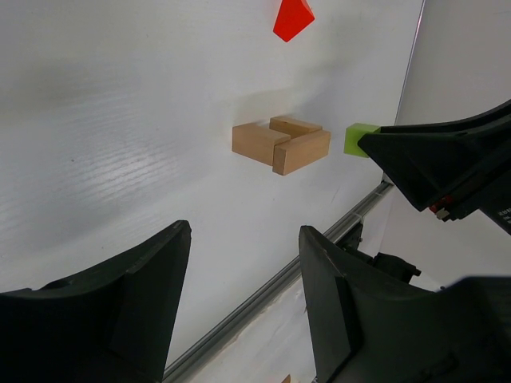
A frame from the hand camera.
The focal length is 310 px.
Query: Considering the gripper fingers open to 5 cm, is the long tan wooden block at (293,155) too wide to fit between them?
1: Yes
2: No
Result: 2
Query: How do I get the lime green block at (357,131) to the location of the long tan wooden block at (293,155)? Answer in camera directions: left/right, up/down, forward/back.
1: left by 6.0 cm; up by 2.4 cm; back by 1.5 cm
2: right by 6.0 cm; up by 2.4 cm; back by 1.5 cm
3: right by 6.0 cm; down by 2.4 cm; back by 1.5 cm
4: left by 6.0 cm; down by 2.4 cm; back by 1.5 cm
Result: 4
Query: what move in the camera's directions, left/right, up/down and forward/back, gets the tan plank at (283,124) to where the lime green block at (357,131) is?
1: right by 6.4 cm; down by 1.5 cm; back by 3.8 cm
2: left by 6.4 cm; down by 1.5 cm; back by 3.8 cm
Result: 1
